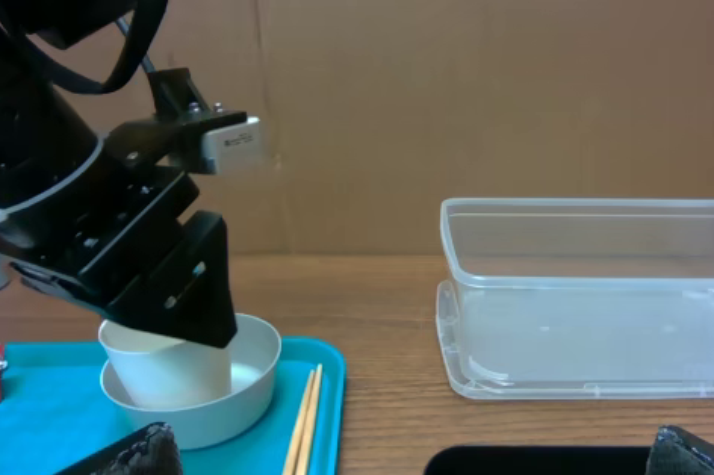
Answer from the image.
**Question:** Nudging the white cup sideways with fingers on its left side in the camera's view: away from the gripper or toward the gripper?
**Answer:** toward the gripper

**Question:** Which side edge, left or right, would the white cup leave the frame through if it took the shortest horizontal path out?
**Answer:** left

